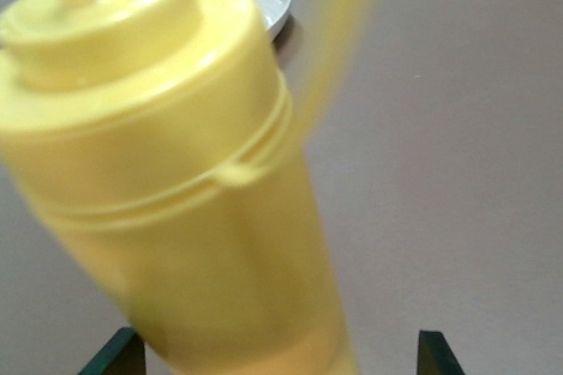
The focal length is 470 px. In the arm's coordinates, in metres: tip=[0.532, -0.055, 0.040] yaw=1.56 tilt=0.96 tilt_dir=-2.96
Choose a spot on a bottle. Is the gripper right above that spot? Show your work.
Bottle: pixel (133, 85)
Where the gripper would land: (285, 340)
Gap right in the image ≈ 0.011 m (measured in the arm's xy plane; from this camera angle, the point appears left of the landing spot)
Gap up in the image ≈ -0.014 m (measured in the arm's xy plane; from this camera angle, the point appears above the landing spot)
Image right, in the arm's axes = (cos(yaw), sin(yaw)) = (cos(1.56), sin(1.56)) = (0.011, 1.000)
Image up, in the arm's axes = (-sin(yaw), cos(yaw)) = (-1.000, 0.011)
Move = gap right · image right + gap up · image up = 0.011 · (0.011, 1.000) + (-0.014) · (-1.000, 0.011) = (0.014, 0.011) m
Goal = tip + move = (0.532, -0.055) + (0.014, 0.011) = (0.546, -0.044) m
Length of the move = √(0.014² + 0.011²) = 0.018 m
Lined up (within 0.02 m)? 0.018 < 0.02, so yes
